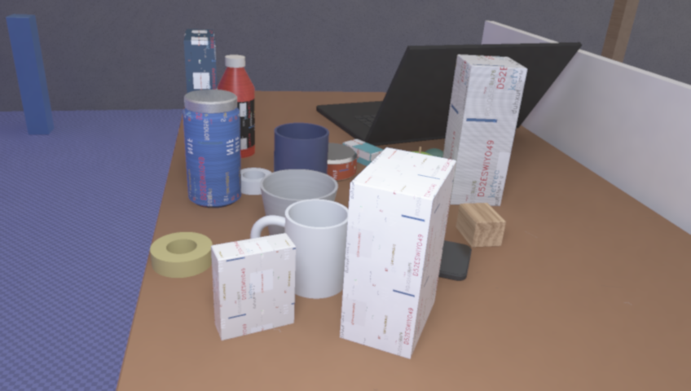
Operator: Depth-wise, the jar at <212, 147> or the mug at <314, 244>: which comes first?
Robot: The mug.
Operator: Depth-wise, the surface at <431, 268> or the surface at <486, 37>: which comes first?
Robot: The surface at <431, 268>.
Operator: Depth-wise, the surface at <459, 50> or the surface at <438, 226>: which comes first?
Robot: The surface at <438, 226>.
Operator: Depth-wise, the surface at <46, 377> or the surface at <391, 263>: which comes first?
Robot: The surface at <391, 263>.
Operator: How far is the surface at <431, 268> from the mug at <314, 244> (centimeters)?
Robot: 11.4 cm.
